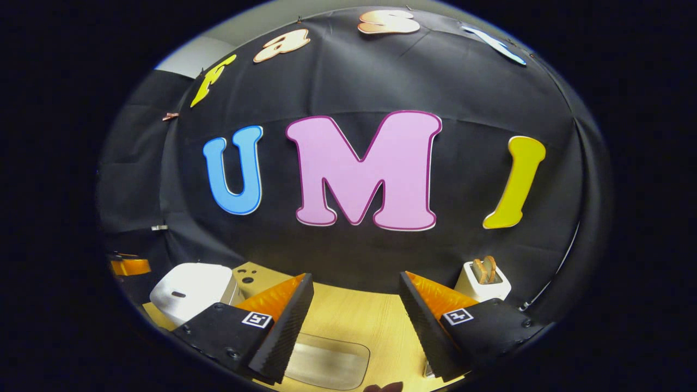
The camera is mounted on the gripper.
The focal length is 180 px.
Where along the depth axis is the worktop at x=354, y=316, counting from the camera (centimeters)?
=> Roughly 44.6 cm.
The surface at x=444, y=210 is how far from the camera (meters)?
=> The camera is 0.381 m from the surface at x=444, y=210.
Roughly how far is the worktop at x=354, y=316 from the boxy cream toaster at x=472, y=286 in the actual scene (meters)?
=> About 0.374 m.
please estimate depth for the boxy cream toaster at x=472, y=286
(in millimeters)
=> Maybe 333 mm.
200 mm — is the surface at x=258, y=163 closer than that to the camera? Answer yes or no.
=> no
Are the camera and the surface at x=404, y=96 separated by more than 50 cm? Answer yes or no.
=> no
